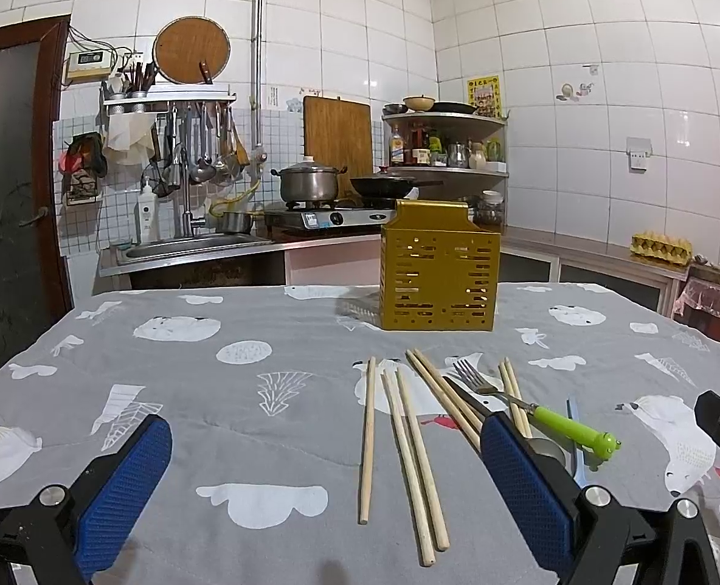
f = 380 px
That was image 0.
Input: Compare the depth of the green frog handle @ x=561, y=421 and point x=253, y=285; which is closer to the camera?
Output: The green frog handle @ x=561, y=421 is closer to the camera.
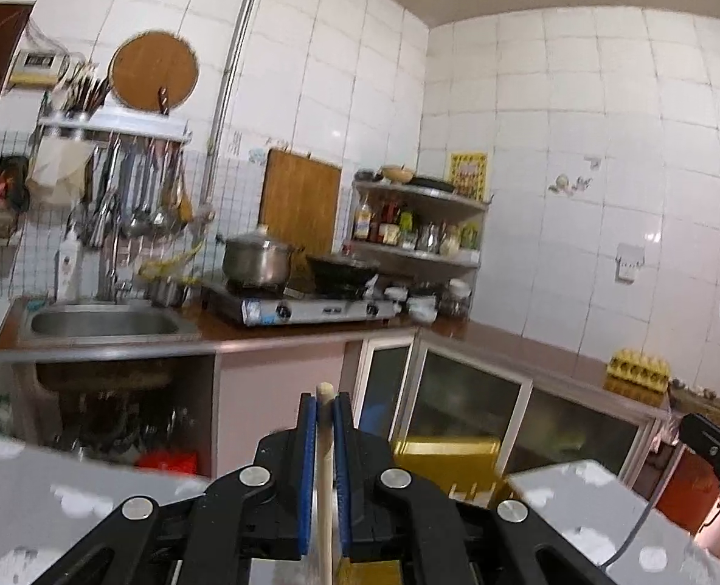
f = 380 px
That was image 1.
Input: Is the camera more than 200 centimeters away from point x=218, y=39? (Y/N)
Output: N
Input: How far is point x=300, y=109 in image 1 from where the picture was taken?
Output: Around 163.7 centimeters.
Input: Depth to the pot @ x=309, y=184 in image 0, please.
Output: The depth is 146.5 centimeters.
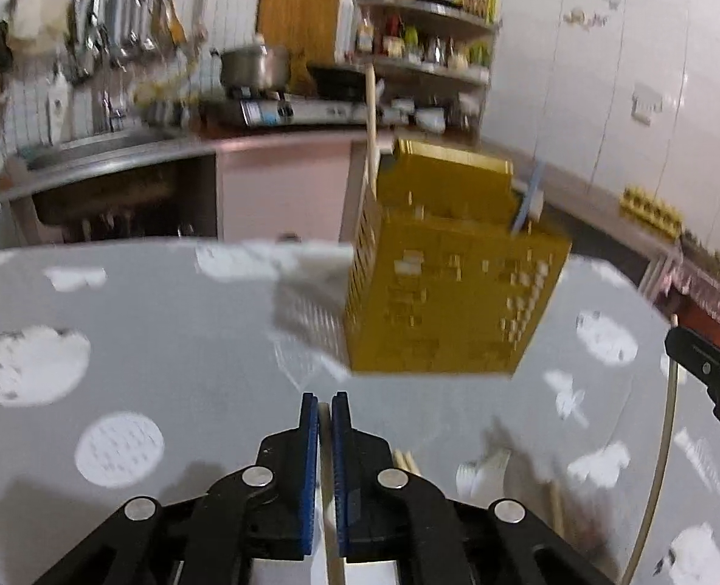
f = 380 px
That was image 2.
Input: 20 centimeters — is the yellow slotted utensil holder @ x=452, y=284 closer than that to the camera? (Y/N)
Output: N
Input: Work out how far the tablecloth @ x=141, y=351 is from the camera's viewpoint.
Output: 25.7 centimeters, roughly.
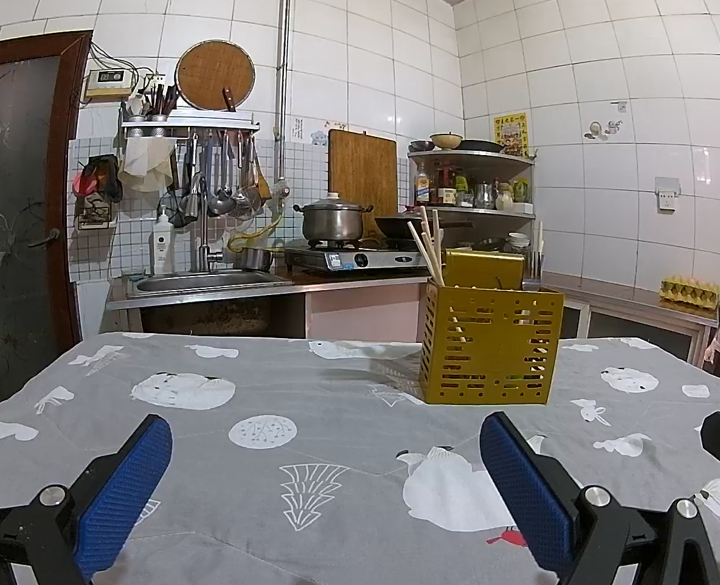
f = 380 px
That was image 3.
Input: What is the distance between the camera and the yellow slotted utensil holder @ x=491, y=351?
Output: Its depth is about 38.6 centimeters.
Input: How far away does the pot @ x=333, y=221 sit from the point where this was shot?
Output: Looks like 143.0 centimeters.
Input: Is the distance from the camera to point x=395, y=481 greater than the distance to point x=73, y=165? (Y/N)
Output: N
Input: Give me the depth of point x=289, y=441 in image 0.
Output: The depth is 25.3 centimeters.
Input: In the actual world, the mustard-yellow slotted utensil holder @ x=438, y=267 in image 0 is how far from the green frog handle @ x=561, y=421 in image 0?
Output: That's roughly 25.7 centimeters.
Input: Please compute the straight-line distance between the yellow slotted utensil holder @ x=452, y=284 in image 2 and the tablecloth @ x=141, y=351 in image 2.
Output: Somewhere around 23.9 centimeters.
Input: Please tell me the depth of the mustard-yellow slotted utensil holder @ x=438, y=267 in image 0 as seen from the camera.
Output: I'd estimate 46.6 centimeters.
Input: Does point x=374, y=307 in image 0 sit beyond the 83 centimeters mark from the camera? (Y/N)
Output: N
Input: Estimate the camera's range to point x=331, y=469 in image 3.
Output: Depth: 26.9 centimeters.
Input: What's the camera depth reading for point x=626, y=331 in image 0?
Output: Close to 47.2 centimeters.
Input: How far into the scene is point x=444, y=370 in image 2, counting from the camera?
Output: It's 29.9 centimeters away.
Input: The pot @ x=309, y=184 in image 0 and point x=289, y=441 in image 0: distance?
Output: Estimated: 133.7 centimeters.
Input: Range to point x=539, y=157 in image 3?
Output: Looks like 193.5 centimeters.
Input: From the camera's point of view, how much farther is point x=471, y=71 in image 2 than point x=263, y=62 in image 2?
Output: Depth difference is 60.0 centimeters.
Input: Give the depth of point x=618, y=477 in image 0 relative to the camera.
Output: Point x=618, y=477 in image 0 sits about 19.8 centimeters away.
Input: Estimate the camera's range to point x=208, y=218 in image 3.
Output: Point x=208, y=218 in image 3 sits about 144.7 centimeters away.
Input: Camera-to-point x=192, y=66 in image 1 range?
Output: It's about 120.4 centimeters away.
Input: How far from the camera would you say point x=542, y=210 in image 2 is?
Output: I'd estimate 122.5 centimeters.
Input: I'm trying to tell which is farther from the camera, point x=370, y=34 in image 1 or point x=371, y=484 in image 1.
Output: point x=370, y=34 in image 1
